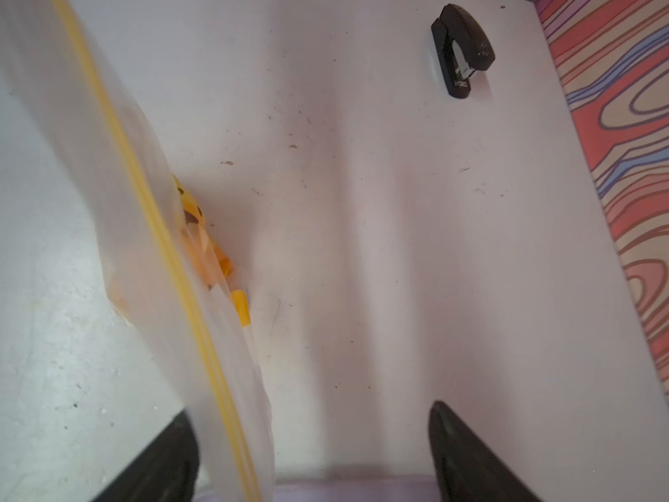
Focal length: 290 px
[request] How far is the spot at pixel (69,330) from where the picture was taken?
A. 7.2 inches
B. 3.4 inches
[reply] A. 7.2 inches
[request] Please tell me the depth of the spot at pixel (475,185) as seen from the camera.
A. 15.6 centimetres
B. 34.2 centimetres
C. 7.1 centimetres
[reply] B. 34.2 centimetres
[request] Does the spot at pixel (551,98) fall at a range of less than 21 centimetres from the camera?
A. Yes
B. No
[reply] B. No
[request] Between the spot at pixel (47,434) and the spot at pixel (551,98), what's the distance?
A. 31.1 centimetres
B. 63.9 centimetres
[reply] B. 63.9 centimetres
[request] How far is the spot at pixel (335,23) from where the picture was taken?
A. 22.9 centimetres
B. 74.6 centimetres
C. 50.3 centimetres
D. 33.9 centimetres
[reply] D. 33.9 centimetres
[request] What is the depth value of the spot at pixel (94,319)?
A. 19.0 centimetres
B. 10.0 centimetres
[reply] A. 19.0 centimetres
